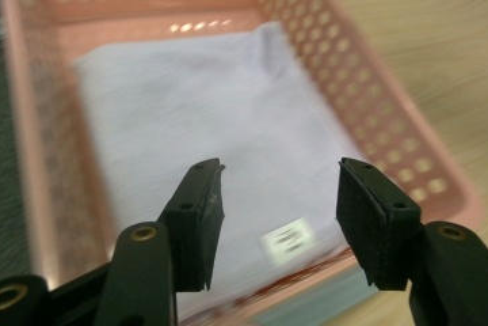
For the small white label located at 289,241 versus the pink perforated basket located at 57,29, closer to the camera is the small white label.
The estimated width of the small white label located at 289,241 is 0.021 m.
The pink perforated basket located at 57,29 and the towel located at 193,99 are 0.147 m apart.
